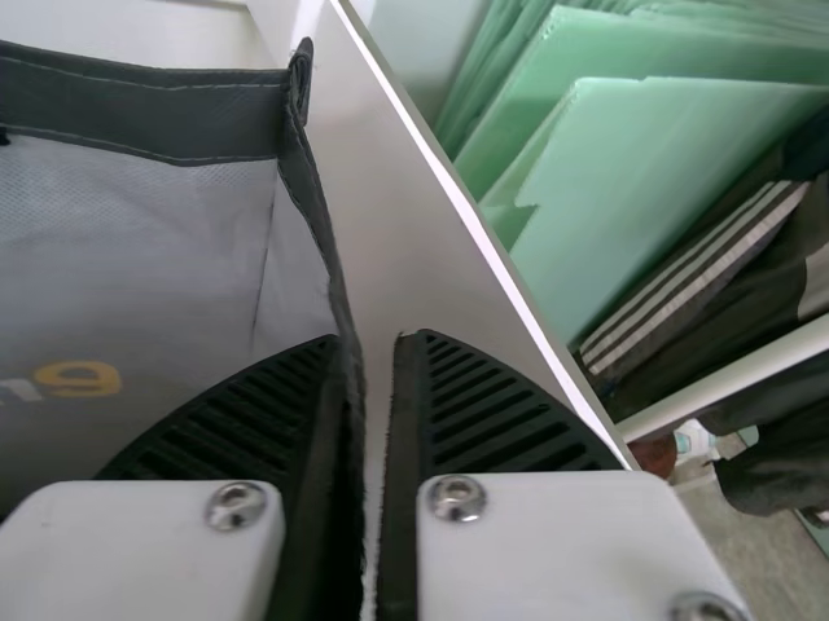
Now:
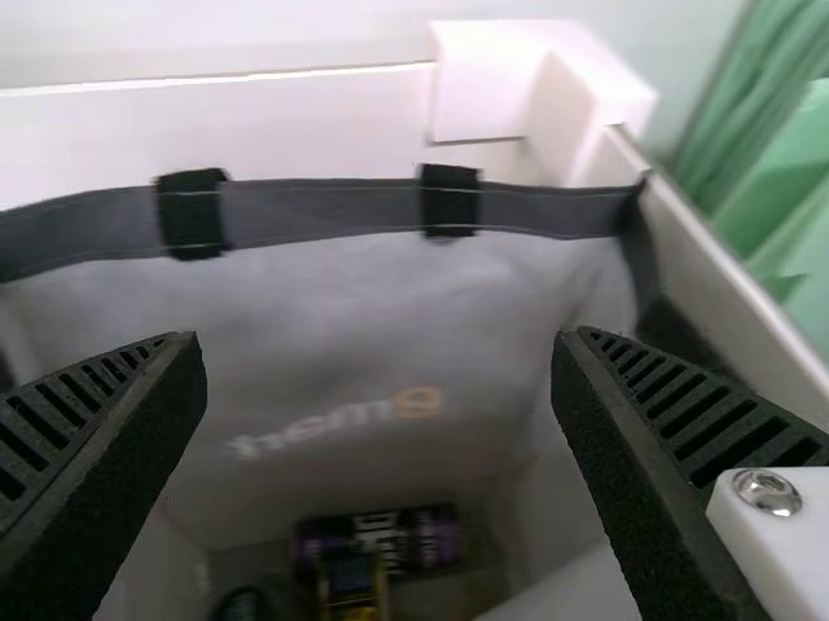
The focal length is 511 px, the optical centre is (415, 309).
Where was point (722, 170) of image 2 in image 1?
[485, 106]
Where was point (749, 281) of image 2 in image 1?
[449, 185]
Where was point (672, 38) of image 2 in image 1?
out of view
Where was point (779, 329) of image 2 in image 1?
[470, 238]
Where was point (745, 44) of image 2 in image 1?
out of view
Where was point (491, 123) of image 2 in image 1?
out of view
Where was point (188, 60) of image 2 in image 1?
out of view
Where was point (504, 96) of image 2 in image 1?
out of view
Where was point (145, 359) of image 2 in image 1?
on the gripper
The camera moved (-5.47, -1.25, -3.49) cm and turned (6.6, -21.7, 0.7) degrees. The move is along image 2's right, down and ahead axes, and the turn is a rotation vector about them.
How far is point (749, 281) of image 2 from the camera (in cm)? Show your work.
In image 1: (449, 185)
Lens distortion: small
With the camera's turn undone = (449, 185) rotated by (-6.6, 21.7, -0.7) degrees = (654, 235)
Parallax in x = 654 - 749 = -95 px
Pixels from centre = 654 - 415 = 239 px
Depth = (focal length * move right - pixels from centre * move ahead) / parallax = (511 * (-5.47) - 239 * (-3.49)) / (-95) = (-2795.17 - (-834.11)) / (-95) = -1961.06 / (-95) = 20.6 cm
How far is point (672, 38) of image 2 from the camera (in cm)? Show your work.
In image 1: out of view, so can't triangulate
Estimated depth: about 51.3 cm
